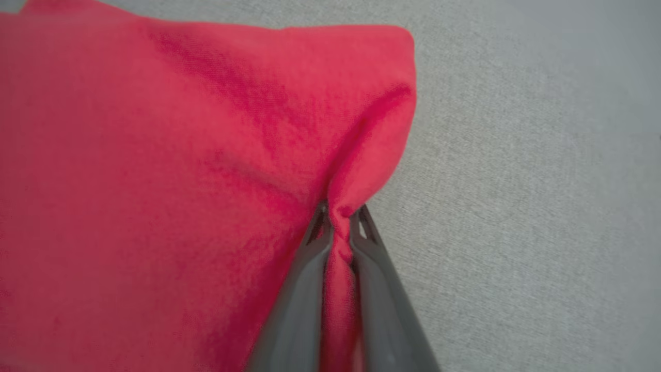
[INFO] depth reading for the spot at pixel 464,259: 15.5 cm
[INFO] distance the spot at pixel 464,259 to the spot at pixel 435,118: 9.3 cm
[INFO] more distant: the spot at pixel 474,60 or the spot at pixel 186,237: the spot at pixel 474,60
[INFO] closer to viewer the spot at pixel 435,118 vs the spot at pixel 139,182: the spot at pixel 139,182
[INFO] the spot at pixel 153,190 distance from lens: 12.1 cm
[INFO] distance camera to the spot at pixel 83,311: 10.6 cm
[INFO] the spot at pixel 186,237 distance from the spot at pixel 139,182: 3.5 cm
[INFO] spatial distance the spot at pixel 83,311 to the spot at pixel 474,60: 28.1 cm
